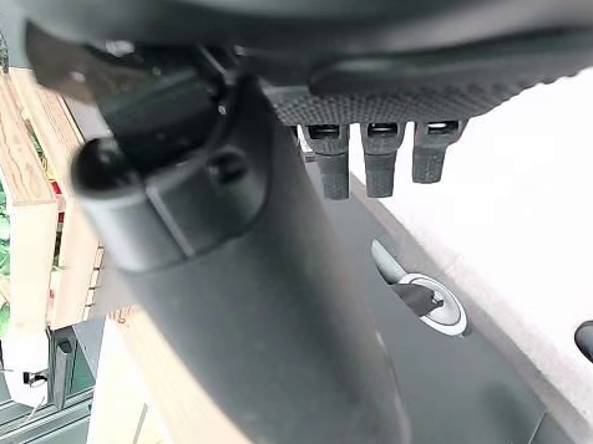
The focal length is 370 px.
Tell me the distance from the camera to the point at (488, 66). ~5.0 cm
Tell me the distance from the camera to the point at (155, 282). ~5.7 cm
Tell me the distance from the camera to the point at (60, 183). ~68.3 cm
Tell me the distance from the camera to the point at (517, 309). ~57.4 cm
